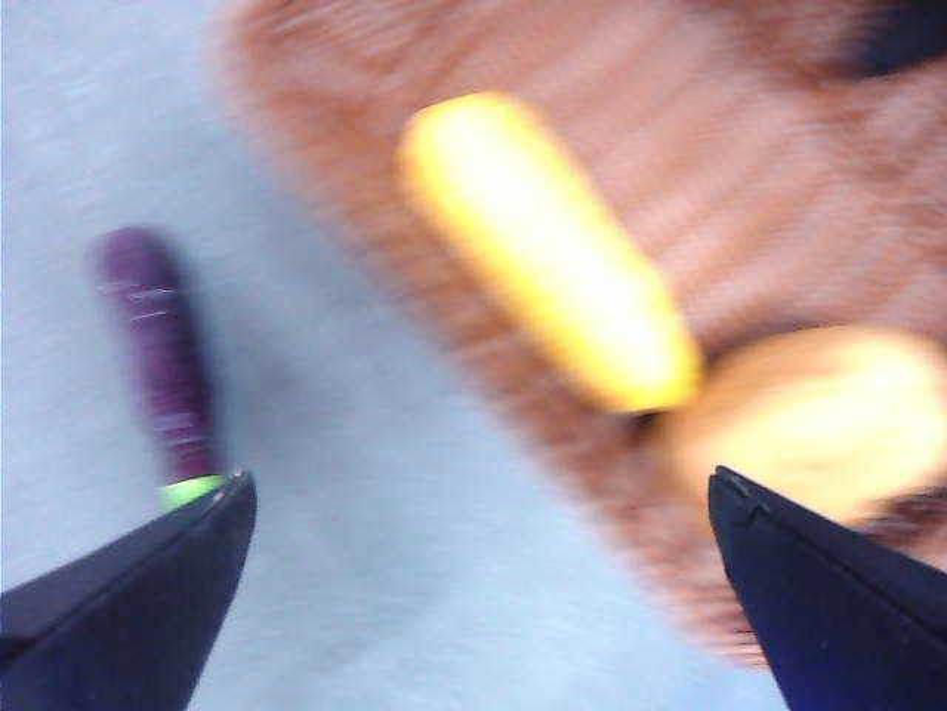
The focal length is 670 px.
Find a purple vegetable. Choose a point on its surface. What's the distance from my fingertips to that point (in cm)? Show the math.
Where the fingertips would meet: pixel (484, 492), depth ~ 13.3 cm
Purple vegetable: pixel (160, 360), depth ~ 33.6 cm
Forward = object depth - fingertip depth = 33.6 - 13.3 = 20.3 cm
Right of the fingertips ~ -16.1 cm
Down from the fingertips ~ -2.5 cm
Straight-line distance = sqrt(forward**2 + right**2 + down**2) = sqrt(20.3**2 + (-16.1)**2 + (-2.5)**2) = 26.0 cm
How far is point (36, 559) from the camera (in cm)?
33.5
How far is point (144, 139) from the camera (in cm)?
42.4
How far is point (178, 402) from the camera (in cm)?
33.3
